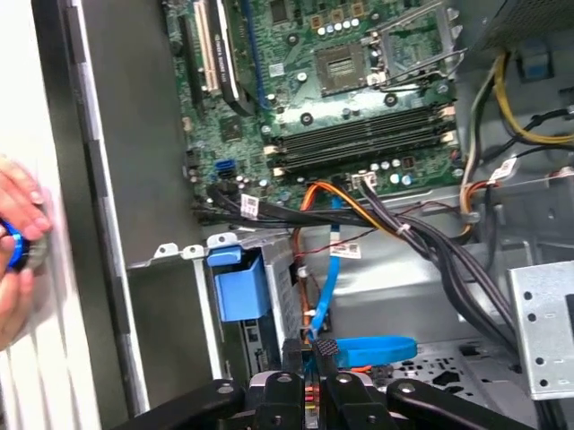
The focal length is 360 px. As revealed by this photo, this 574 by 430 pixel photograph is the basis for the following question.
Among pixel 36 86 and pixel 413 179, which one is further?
pixel 36 86

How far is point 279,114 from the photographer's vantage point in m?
0.331

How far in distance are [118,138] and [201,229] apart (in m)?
0.146

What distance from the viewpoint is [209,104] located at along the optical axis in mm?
343

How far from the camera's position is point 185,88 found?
0.350 m

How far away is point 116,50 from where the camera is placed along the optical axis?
0.239 meters

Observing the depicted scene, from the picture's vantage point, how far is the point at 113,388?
0.191 metres

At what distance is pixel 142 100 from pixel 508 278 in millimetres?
268

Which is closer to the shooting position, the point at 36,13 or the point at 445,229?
the point at 36,13

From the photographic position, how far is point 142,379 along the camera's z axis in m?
0.196

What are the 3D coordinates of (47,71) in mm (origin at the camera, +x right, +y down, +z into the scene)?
(-132, -82, 195)

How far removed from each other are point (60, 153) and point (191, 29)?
21.1 centimetres

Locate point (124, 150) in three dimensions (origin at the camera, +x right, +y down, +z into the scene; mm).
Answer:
(-103, -44, 228)

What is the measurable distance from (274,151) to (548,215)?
20.5 cm

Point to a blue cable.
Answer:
(330, 283)

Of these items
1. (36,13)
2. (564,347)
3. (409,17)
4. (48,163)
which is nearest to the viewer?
(564,347)

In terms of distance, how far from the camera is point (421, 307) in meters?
0.326

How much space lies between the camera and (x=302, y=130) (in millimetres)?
327
